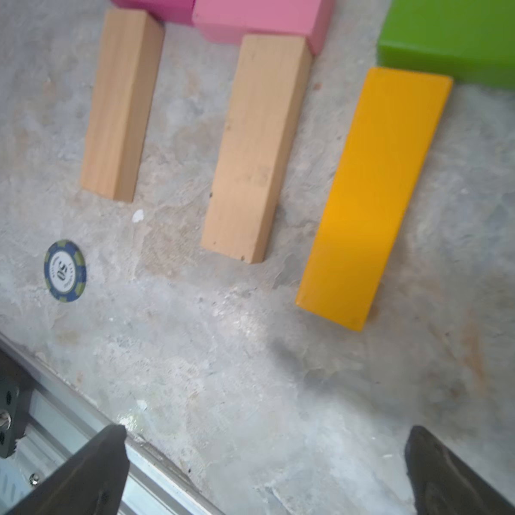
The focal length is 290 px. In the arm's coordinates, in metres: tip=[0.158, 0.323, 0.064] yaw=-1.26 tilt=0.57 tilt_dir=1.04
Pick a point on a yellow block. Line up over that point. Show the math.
Yellow block: at (402, 101)
Going straight down, the gripper lands at: (306, 378)
Gap right in the image ≈ 0.039 m
Gap up in the image ≈ 0.108 m
Image right, in the arm's axes = (cos(yaw), sin(yaw)) = (cos(-1.26), sin(-1.26)) = (0.306, -0.952)
Image up, in the arm's axes = (-sin(yaw), cos(yaw)) = (0.952, 0.306)
Move = gap right · image right + gap up · image up = 0.039 · (0.306, -0.952) + 0.108 · (0.952, 0.306) = (0.115, -0.004) m
Target = tip + move = (0.158, 0.323) + (0.115, -0.004) = (0.273, 0.319) m
Length of the move = √(0.115² + (-0.004)²) = 0.115 m
Lined up already (within 0.02 m)? 0.115 ≥ 0.02, so no
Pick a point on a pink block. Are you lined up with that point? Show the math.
Pink block: at (225, 18)
Going straight down, the gripper lands at: (306, 378)
Gap right in the image ≈ -0.034 m
Gap up in the image ≈ 0.156 m
Image right, in the arm's axes = (cos(yaw), sin(yaw)) = (cos(-1.26), sin(-1.26)) = (0.306, -0.952)
Image up, in the arm's axes = (-sin(yaw), cos(yaw)) = (0.952, 0.306)
Move = gap right · image right + gap up · image up = -0.034 · (0.306, -0.952) + 0.156 · (0.952, 0.306) = (0.138, 0.080) m
Target = tip + move = (0.158, 0.323) + (0.138, 0.080) = (0.296, 0.403) m
Length of the move = √(0.138² + 0.080²) = 0.160 m
Lined up (within 0.02 m)? 0.160 ≥ 0.02, so no
